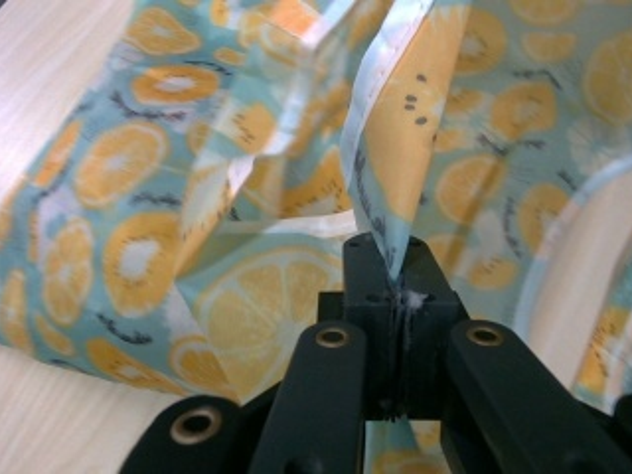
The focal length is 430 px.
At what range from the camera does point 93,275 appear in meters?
0.241

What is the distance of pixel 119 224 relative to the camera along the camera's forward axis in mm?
243

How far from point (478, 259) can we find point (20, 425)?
29.6 centimetres

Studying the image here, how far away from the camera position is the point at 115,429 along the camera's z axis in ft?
0.862

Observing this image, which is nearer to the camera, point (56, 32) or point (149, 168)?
point (149, 168)

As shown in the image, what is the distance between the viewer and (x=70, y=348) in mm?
255

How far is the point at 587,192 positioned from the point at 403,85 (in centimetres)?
21.1

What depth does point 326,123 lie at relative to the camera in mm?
264

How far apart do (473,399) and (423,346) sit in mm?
19

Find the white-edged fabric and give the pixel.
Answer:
(394,149)

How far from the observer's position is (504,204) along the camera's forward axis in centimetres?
25.1

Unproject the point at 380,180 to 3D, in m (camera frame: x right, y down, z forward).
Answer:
(0.015, -0.013, 0.099)

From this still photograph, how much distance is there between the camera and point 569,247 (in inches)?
9.41

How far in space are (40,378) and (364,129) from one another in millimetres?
284

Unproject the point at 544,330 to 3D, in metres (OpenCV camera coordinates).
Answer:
(0.125, 0.051, 0.225)

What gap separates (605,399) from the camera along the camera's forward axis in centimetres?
20.7

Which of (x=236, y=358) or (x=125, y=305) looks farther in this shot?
(x=125, y=305)
